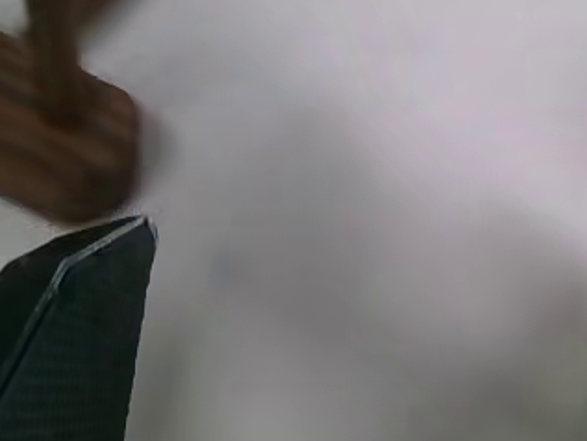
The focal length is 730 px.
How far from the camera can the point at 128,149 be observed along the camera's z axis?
14.4cm

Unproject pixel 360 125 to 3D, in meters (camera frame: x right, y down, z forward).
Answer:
(0.016, -0.023, 0.172)

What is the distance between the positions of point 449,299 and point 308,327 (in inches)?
1.22

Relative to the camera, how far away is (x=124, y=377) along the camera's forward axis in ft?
0.30

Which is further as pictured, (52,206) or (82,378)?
(52,206)

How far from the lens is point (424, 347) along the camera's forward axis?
143 mm

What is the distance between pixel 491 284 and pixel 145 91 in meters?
0.09

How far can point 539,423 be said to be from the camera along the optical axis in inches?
5.41

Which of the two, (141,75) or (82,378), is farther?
(141,75)

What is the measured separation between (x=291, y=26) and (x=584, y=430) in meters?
0.12

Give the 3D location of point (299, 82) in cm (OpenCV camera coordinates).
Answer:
(0.1, -3.4, 17.6)

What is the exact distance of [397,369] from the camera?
140mm

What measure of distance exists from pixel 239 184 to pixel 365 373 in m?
0.05

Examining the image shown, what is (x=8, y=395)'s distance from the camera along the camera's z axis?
64 millimetres

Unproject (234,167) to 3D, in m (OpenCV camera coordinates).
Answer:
(-0.013, -0.012, 0.159)

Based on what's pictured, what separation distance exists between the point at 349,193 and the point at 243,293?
0.04 m

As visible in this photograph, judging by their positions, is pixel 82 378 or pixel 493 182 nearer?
pixel 82 378

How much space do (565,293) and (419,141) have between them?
48 millimetres

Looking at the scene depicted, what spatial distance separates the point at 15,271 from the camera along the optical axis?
0.251 ft

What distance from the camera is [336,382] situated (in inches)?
5.36

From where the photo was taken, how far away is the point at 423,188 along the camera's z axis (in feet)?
0.54
